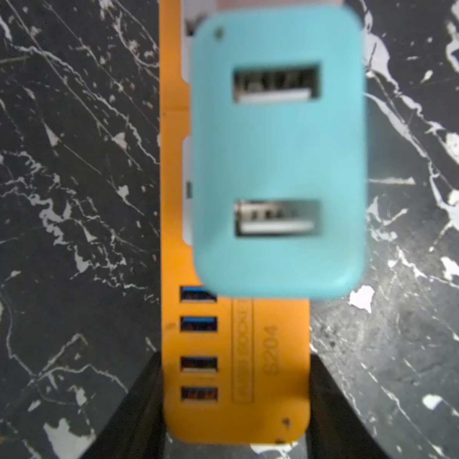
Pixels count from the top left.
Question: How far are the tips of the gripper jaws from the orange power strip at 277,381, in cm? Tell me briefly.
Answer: Around 2.2cm to the orange power strip at 277,381.

